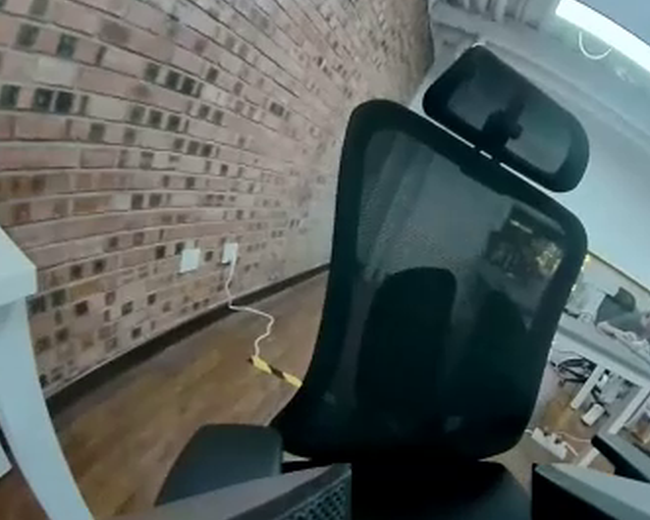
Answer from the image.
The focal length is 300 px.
[INFO] the surface at column 533, row 436 / the surface at column 403, row 83 distance: 2.81 m
[INFO] farther from lens, the surface at column 195, row 312 or the surface at column 594, row 210: The surface at column 594, row 210
[INFO] the surface at column 403, row 83 z distance from camera: 2.36 m
[INFO] the surface at column 309, row 303 camera range: 2.07 m
[INFO] range to the surface at column 362, row 120: 0.43 m
[INFO] camera depth of the surface at column 354, row 299: 0.41 m
[INFO] the surface at column 533, row 436 camera range: 1.17 m
